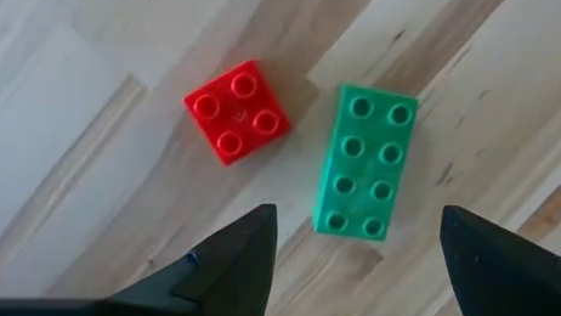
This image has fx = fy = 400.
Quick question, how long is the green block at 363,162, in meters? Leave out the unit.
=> 0.061
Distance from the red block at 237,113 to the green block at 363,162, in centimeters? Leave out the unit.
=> 5.3
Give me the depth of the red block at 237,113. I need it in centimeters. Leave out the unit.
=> 15.2
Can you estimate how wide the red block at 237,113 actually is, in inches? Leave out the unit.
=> 1.2
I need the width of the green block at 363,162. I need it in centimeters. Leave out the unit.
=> 3.3
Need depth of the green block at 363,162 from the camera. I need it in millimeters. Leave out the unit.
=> 160
